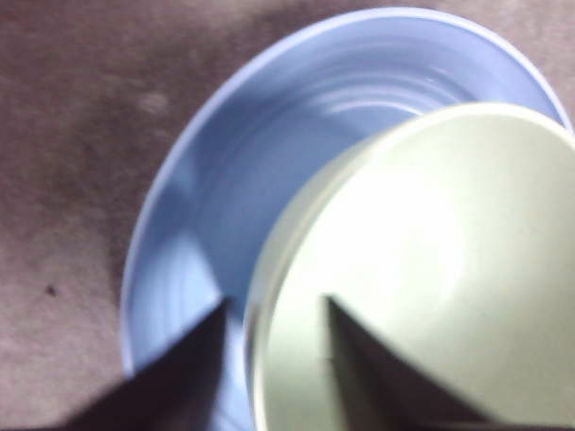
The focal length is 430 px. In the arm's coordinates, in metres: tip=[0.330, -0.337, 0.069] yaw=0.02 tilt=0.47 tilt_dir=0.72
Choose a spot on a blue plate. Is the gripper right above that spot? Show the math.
Blue plate: at (359, 71)
Spot straight below the gripper: (246, 280)
Error right in the image ≈ 0.041 m
Error up in the image ≈ 0.075 m
Image right, in the arm's axes = (cos(yaw), sin(yaw)) = (cos(0.02), sin(0.02)) = (1.000, 0.020)
Image up, in the arm's axes = (-sin(yaw), cos(yaw)) = (-0.020, 1.000)
Move = error right * image right + error up * image up = 0.041 * (1.000, 0.020) + 0.075 * (-0.020, 1.000) = (0.040, 0.076) m
Target = tip + move = (0.330, -0.337) + (0.040, 0.076) = (0.370, -0.261) m
Distance to move = sqrt(0.040^2 + 0.076^2) = 0.086 m
Lined up (within 0.02 m)? 0.086 >= 0.02, so no
